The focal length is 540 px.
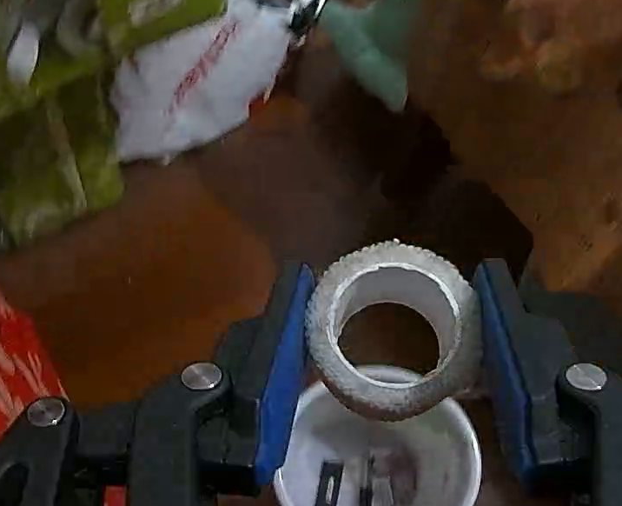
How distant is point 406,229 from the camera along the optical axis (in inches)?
30.44

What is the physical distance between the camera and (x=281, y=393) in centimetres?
9.2

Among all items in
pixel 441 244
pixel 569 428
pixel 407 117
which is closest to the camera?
pixel 569 428

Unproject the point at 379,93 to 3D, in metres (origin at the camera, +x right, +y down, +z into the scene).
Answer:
(0.096, -0.227, 0.732)

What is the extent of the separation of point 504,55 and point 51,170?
1.797 ft

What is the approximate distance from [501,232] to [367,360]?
0.959ft

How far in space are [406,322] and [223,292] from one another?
24.5 centimetres

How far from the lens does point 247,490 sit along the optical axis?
0.255ft

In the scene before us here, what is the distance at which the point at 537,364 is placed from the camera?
84 mm

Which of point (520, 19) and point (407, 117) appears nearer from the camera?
point (520, 19)

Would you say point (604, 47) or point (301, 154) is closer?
point (604, 47)

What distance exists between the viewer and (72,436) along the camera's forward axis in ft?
0.249

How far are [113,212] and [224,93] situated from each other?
0.243 m

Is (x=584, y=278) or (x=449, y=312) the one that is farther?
(x=584, y=278)

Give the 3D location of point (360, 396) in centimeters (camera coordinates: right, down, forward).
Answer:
(1.0, 3.1, 11.3)

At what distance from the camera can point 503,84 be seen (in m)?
0.434

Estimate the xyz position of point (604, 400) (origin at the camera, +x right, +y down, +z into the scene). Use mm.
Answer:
(43, 25, 71)

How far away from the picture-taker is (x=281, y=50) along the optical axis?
78.4cm

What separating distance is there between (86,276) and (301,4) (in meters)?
0.630

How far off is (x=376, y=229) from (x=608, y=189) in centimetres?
44.1

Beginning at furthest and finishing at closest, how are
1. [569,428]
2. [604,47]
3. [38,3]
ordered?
[38,3] > [604,47] > [569,428]

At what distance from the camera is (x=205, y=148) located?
81.4 cm

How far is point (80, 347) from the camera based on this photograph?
650 mm
